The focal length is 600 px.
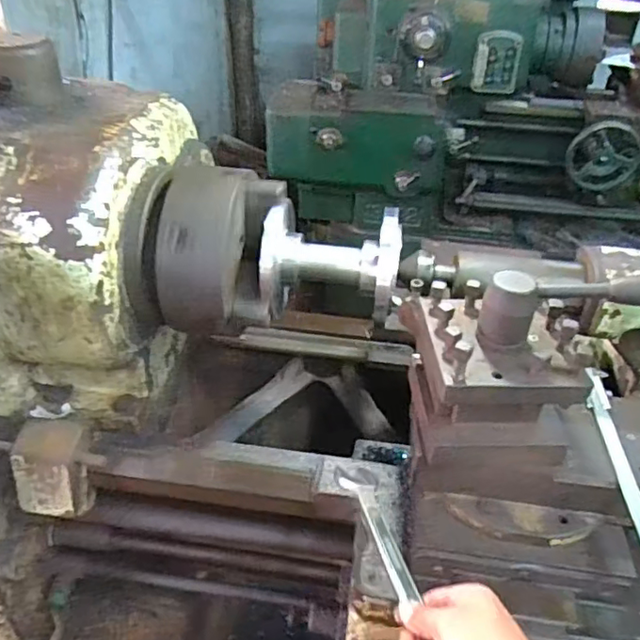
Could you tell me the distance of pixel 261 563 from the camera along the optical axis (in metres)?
0.960

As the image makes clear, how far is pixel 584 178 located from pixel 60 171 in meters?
1.846

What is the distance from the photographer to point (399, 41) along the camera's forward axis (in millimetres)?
1954

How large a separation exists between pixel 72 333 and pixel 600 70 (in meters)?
2.377

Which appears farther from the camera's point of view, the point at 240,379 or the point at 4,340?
the point at 240,379

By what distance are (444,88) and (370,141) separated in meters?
0.304

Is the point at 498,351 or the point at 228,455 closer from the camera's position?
the point at 498,351

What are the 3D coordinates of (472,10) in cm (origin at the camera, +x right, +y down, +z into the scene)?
(48.1, -97.9, 190.5)

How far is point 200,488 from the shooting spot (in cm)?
78.7

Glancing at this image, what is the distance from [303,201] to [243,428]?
1390 millimetres

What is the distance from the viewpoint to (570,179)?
2.083 metres

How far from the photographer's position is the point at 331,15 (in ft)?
6.911

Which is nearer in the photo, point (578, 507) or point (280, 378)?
point (578, 507)

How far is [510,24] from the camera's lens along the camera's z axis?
6.299ft

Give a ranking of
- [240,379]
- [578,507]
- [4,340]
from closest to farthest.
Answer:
1. [578,507]
2. [4,340]
3. [240,379]

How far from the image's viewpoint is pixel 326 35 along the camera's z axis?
2.141m

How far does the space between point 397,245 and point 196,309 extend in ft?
0.862

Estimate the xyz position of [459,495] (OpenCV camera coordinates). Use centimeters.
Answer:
(15.1, 18.9, 64.9)

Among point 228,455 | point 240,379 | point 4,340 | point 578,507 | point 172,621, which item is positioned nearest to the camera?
point 578,507

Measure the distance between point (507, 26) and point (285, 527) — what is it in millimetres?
1740

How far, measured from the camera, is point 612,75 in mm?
2342

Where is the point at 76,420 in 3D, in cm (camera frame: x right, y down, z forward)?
(-34.4, 14.2, 85.2)

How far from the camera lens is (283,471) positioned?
0.807m
